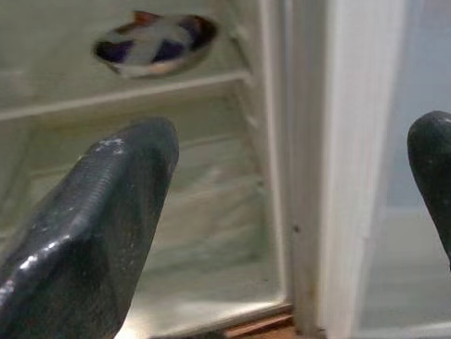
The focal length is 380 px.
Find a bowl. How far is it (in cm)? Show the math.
Pixel: (153, 44)
Opposite edges: (94, 44), (211, 44)
Size in the image = 211 - 94 = 117 px
True size: about 14.7 cm
Depth = focal length * true size / size in the image = 380 * 14.7 / 117 = 47.7 cm
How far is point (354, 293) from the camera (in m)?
0.396
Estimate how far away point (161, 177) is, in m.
0.087
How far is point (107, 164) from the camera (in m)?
0.067
